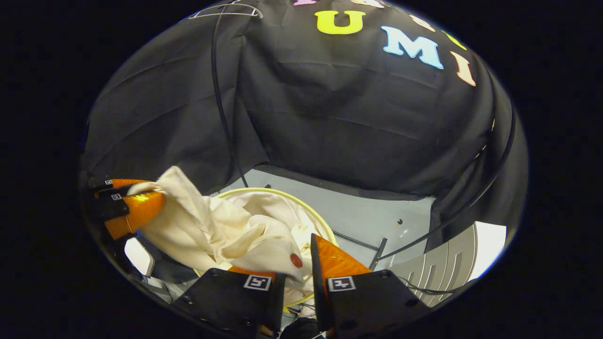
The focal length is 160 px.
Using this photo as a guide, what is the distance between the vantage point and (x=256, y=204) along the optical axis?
426 mm

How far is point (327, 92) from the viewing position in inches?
23.85

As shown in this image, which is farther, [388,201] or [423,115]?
[388,201]

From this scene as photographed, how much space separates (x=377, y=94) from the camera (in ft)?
1.777

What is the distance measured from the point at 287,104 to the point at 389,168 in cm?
72.1

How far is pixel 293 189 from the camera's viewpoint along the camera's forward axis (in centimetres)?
102.7

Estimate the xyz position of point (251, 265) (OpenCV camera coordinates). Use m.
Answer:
(-0.037, 0.078, 0.087)

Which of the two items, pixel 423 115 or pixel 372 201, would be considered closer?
pixel 423 115

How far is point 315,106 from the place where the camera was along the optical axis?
67.6 centimetres

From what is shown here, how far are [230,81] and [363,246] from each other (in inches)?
50.47

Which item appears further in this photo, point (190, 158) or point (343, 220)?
point (343, 220)

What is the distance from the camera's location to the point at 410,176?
0.796m

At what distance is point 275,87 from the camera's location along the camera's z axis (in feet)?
2.130

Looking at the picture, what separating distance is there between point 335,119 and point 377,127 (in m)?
0.222

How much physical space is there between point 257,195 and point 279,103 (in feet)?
1.890

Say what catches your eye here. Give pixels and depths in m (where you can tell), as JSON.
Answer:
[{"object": "grey floor", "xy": [377, 221], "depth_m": 0.820}, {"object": "red button", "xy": [296, 260]}, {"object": "round laundry hamper", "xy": [264, 190], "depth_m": 0.409}]

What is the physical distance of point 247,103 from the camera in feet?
2.474

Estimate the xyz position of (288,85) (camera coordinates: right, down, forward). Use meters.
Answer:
(-0.068, -0.490, 0.630)
